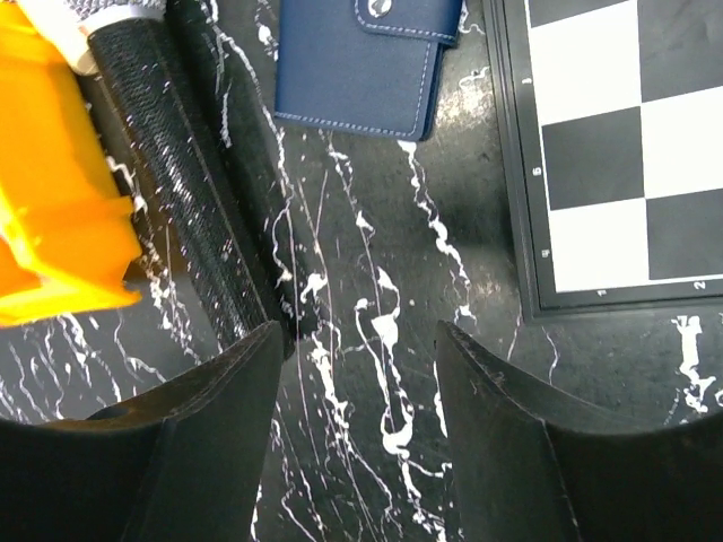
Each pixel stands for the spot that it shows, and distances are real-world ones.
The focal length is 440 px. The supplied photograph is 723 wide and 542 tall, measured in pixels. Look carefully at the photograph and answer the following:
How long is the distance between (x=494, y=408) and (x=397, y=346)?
0.169 meters

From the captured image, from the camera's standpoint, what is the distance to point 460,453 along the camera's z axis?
0.113m

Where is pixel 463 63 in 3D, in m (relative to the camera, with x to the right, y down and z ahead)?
(0.045, -0.095, 0.197)

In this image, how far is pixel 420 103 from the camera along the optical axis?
0.191 meters

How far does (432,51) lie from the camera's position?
0.602ft

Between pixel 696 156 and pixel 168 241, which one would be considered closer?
pixel 696 156

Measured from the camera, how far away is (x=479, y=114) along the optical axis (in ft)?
0.661

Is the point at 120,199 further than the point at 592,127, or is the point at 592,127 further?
the point at 120,199

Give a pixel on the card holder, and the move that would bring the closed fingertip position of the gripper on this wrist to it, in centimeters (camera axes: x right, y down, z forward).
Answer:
(362,62), offset (0.1, -11.3, 4.4)

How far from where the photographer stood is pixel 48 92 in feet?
0.783

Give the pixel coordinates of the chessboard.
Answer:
(523, 169)

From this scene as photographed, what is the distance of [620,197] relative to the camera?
0.577 ft

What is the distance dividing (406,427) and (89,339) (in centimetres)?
24.4

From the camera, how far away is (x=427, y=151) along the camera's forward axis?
0.214 metres

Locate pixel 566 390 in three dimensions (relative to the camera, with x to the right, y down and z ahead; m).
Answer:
(0.107, 0.060, 0.230)

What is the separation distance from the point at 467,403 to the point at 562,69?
13.7 centimetres

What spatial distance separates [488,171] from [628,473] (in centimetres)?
17.8

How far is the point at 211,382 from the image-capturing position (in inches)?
3.69

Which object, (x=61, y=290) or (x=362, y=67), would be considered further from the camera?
(x=61, y=290)
